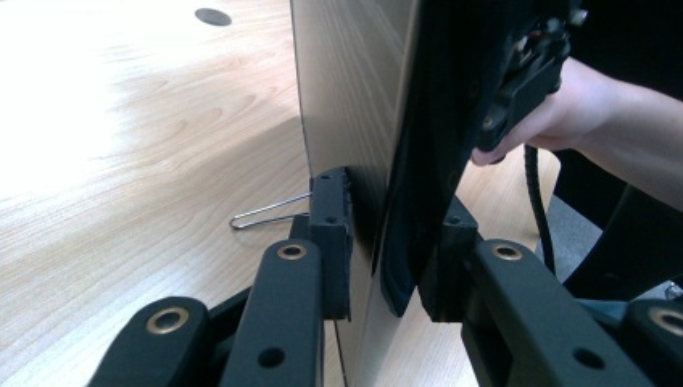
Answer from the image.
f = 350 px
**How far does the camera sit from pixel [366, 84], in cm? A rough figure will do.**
8 centimeters

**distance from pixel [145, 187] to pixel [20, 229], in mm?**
79 millimeters

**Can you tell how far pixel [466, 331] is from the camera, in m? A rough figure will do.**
0.08 meters

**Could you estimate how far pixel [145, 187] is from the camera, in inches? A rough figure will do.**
11 inches

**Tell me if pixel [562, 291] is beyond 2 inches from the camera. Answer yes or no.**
yes

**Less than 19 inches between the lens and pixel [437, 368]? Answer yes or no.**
yes

